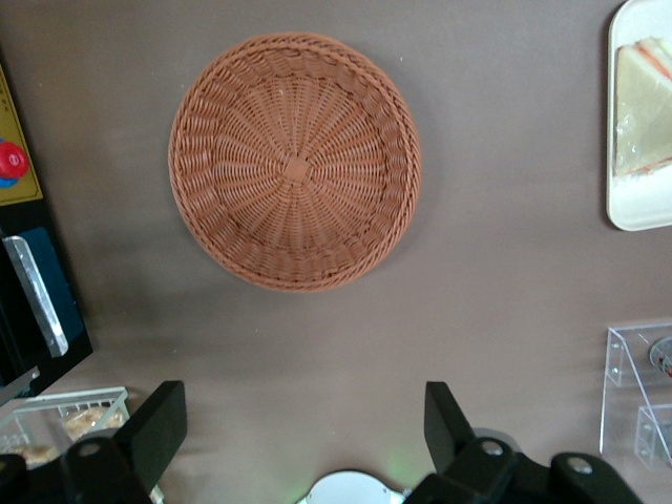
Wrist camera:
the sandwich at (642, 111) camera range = 470 millimeters
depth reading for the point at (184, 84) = 493 millimeters
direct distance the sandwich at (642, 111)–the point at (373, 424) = 552 millimeters
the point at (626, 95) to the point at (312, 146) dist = 367 millimeters
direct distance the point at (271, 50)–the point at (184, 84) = 130 millimeters
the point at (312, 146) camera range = 494 millimeters
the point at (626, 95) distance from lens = 465 millimeters
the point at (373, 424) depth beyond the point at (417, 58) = 170 millimeters
